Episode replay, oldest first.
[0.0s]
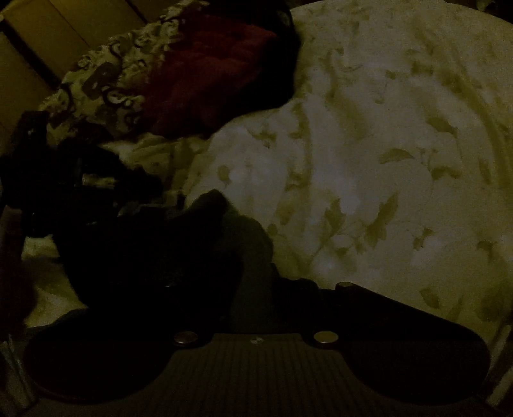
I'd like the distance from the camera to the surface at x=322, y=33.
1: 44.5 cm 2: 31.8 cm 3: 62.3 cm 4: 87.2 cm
1

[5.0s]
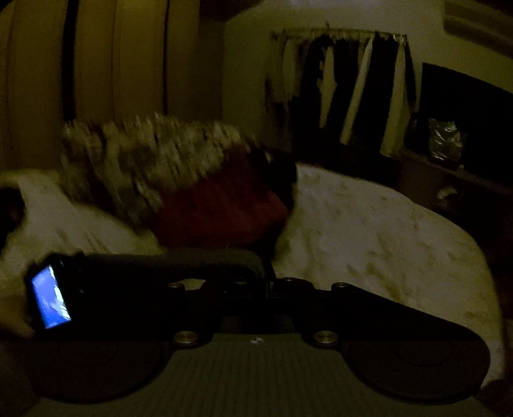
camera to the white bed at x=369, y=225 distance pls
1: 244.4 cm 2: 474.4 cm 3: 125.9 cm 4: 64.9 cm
4

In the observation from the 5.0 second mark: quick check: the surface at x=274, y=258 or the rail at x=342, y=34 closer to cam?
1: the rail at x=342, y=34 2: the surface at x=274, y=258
2

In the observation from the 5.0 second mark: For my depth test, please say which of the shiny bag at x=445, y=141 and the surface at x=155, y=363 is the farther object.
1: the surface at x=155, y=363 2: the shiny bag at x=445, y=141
2

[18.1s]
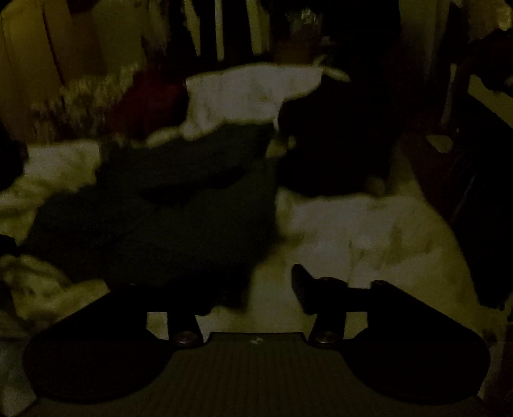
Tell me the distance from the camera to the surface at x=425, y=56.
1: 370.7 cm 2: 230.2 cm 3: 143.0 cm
3

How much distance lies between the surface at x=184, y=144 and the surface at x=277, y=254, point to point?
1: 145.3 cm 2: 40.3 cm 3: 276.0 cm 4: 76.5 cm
2

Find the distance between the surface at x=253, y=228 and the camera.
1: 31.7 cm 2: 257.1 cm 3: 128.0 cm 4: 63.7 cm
1

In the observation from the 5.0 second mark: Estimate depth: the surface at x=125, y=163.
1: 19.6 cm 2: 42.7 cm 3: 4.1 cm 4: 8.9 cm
2

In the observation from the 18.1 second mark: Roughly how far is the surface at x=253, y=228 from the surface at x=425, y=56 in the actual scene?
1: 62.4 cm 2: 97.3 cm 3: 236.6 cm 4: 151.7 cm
3

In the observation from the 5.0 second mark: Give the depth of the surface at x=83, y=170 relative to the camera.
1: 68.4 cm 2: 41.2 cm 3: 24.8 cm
2

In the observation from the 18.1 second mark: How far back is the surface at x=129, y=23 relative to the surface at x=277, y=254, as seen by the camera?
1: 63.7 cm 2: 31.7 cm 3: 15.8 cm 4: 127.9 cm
4

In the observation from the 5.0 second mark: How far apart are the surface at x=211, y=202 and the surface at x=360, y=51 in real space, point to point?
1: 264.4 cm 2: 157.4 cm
2

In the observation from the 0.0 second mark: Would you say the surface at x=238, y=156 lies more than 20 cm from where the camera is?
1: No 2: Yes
2

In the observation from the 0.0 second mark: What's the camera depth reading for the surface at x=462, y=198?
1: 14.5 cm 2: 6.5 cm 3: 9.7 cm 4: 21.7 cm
1

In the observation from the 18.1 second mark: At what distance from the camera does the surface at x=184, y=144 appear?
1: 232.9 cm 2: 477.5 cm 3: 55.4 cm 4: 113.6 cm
3

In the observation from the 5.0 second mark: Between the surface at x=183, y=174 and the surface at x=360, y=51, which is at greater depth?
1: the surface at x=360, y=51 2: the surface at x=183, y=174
1

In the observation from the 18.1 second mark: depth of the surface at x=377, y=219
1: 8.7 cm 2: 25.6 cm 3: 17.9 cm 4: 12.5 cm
2

